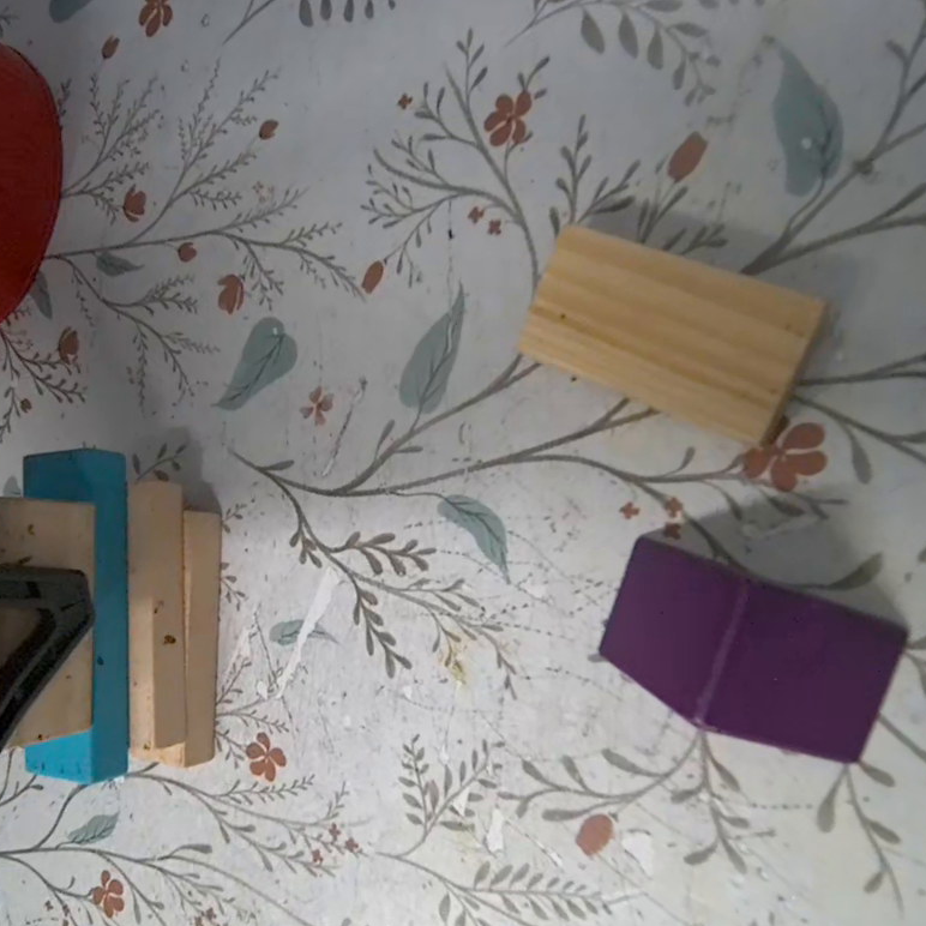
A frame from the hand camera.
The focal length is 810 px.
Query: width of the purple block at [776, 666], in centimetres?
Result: 2.9 centimetres
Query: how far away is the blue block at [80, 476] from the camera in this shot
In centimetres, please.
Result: 23.0 centimetres
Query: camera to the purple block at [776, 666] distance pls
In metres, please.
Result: 0.159 metres
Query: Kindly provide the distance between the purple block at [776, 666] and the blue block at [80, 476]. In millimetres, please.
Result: 182 millimetres
